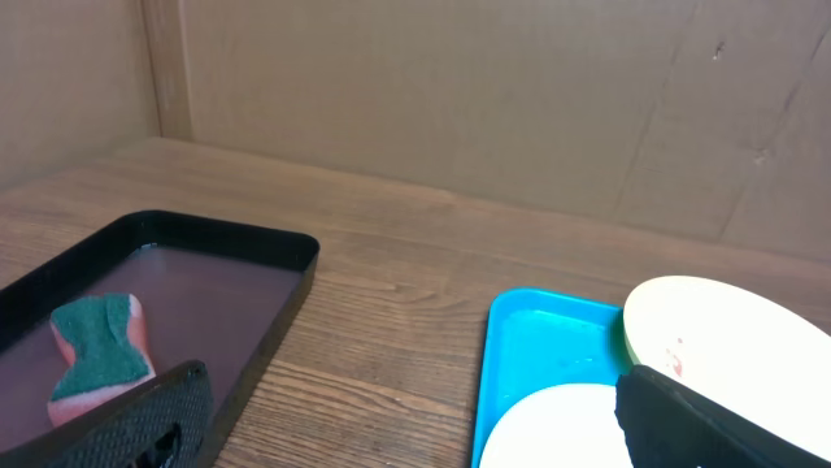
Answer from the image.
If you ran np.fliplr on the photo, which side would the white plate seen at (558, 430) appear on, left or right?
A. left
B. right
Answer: A.
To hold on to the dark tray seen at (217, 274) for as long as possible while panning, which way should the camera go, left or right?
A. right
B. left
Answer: B.
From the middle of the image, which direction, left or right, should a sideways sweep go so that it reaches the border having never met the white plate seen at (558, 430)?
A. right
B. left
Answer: B.
